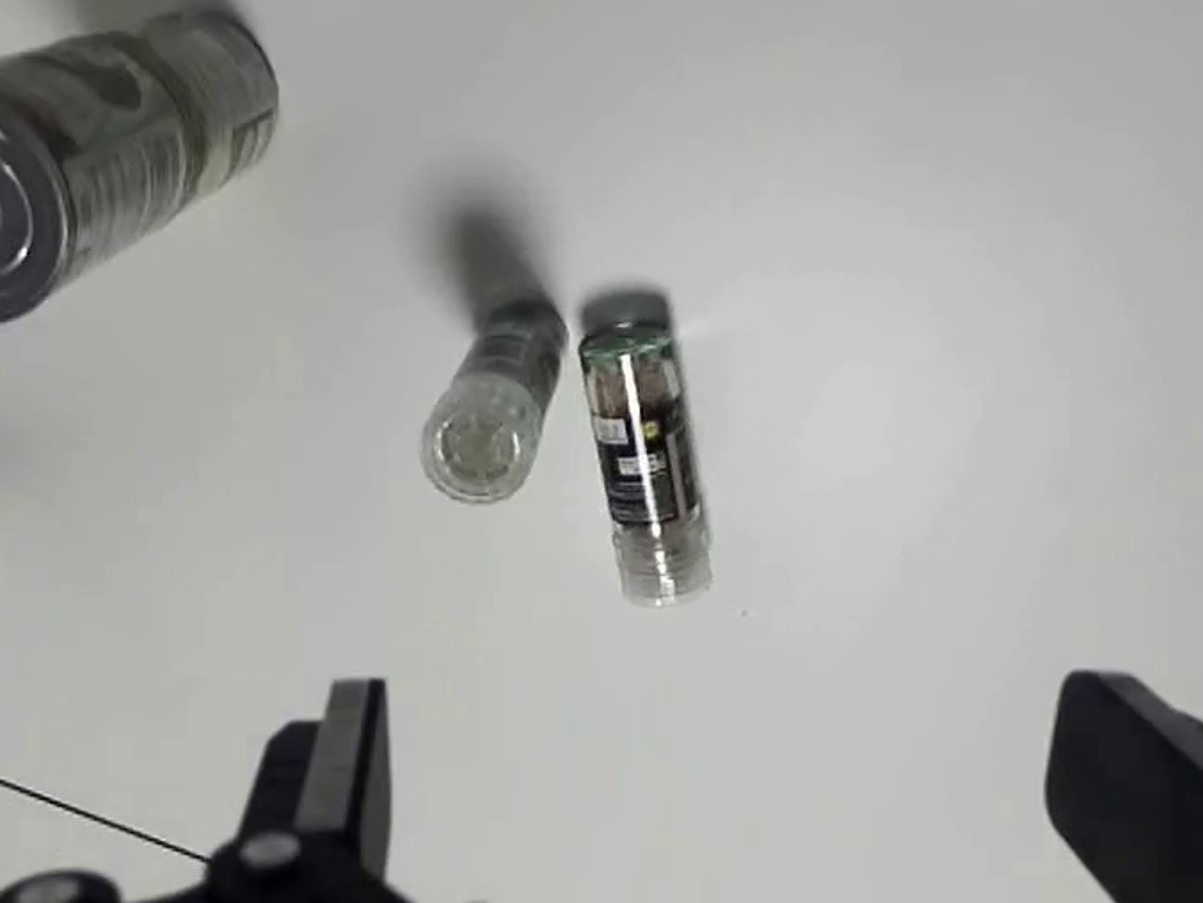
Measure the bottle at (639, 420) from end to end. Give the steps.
Physical span ≈ 13.7 cm
Edges: (623, 321), (671, 604)
Span in the image = √((671 − 623)² + (604 − 321)²) = 287 px
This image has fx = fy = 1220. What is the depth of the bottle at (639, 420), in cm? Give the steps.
Distance = focal length × physical span / span in the image = 1220 × 13.7 / 287 = 58.2 cm
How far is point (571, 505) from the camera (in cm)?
62.1
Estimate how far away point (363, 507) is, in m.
0.644
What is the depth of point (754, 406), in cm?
57.8
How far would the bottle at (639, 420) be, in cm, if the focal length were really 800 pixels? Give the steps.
Distance = focal length × physical span / span in the image = 800 × 13.7 / 287 = 38.2 cm
